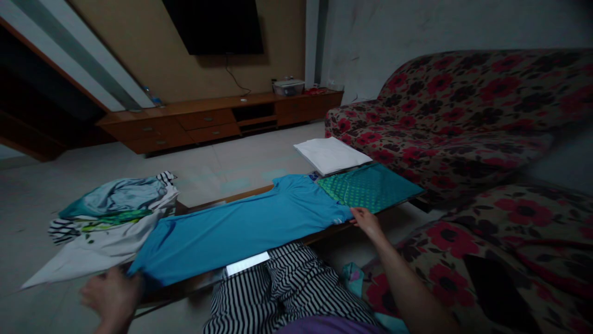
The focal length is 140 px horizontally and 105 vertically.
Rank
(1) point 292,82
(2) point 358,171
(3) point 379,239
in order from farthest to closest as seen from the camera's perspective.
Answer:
(1) point 292,82 → (2) point 358,171 → (3) point 379,239

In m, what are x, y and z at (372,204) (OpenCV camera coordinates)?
(0.268, 0.157, 0.524)

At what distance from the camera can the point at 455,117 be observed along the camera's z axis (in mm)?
960

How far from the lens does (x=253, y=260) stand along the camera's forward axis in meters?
0.401

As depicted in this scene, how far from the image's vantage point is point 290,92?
170.8cm

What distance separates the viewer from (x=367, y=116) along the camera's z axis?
117.4 cm

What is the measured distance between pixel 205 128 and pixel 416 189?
1.833m

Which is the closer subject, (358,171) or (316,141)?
(358,171)

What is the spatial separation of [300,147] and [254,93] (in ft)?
5.241

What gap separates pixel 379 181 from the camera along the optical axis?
609mm

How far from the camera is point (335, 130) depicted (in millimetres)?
1222

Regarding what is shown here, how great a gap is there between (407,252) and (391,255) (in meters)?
0.247

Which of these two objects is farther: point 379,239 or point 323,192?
point 323,192

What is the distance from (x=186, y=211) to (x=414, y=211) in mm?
1488

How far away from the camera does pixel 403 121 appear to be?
123.5cm

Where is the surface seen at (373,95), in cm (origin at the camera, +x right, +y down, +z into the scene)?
(87.8, -119.9, 169.8)

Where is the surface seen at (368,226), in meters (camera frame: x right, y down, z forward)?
(0.179, 0.187, 0.373)

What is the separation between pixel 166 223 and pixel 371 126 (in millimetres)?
1381

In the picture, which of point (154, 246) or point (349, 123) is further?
point (349, 123)

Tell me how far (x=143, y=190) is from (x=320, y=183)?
67.2 cm

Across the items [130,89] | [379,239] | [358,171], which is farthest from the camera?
[130,89]

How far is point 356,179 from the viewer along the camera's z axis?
629 mm

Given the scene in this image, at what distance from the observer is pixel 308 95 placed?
69.08 inches
